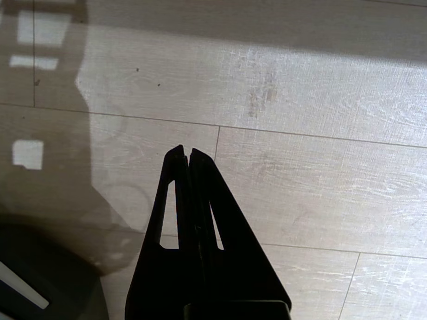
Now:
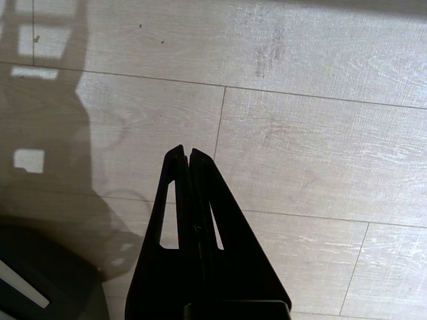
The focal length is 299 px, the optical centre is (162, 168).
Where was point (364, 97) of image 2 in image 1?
[353, 135]
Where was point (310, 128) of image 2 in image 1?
[302, 165]
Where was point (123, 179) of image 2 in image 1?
[121, 212]
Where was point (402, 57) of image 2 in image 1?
[389, 98]
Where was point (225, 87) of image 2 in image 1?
[219, 126]
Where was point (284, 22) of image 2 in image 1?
[275, 66]
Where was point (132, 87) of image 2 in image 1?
[129, 127]
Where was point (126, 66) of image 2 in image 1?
[123, 107]
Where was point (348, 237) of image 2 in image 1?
[340, 266]
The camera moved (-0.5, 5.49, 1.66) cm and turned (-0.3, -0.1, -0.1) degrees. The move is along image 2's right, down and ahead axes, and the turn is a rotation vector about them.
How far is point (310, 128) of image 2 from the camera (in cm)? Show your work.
In image 1: (302, 165)
Lens distortion: small
Without the rotation = (302, 165) rotated by (0.3, 0.1, 0.1) degrees = (303, 164)
Disparity in y = 164 - 128 = 36 px
Pixels from centre = 164 - 168 = -4 px
Depth = (focal length × move down - pixels from centre × move ahead) / disparity = (299 × 5.49 - (-4) × 1.66) / 36 = (1641.51 - (-6.64)) / 36 = 1648.15 / 36 = 45.8 cm
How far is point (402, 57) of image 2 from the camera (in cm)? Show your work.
In image 1: (389, 98)
Lens distortion: too large to triangulate
Depth by eye ≈ 43.0 cm
